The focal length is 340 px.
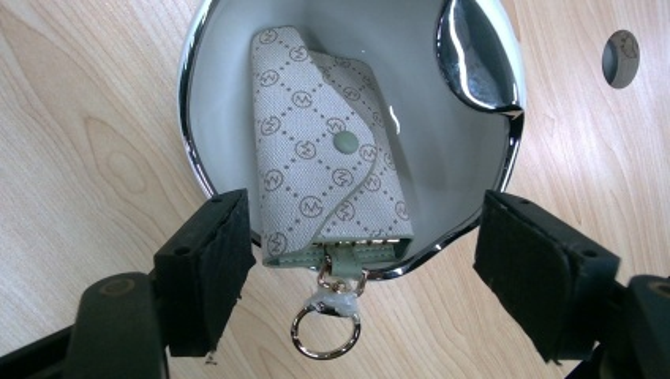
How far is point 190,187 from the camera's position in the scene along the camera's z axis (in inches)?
7.56

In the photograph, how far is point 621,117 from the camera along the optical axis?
1.022 ft

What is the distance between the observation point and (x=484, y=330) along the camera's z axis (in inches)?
11.31

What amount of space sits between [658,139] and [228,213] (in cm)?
42.8

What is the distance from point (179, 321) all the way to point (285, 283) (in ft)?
0.512

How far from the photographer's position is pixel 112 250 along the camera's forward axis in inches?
7.20

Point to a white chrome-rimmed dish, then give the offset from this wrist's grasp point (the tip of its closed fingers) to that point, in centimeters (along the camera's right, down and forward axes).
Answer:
(196, 101), offset (-6.1, -4.0, 1.8)

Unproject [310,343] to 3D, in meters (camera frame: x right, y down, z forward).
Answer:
(-0.016, 0.104, 0.231)

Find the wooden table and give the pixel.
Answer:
(78,158)

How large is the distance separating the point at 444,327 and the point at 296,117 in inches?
8.55

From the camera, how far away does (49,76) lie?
0.163 m

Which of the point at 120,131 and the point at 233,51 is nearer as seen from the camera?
the point at 233,51

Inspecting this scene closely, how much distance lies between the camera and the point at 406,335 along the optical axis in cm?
25.9

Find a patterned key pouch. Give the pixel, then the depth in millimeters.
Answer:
(316,142), 138 millimeters

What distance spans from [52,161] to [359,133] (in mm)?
152

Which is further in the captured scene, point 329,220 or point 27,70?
point 27,70

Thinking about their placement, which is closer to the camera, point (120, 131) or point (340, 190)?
point (340, 190)

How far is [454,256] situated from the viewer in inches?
10.41

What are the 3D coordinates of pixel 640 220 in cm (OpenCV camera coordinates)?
(30.8, 3.1, 34.3)

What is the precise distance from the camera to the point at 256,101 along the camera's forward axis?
5.73 inches
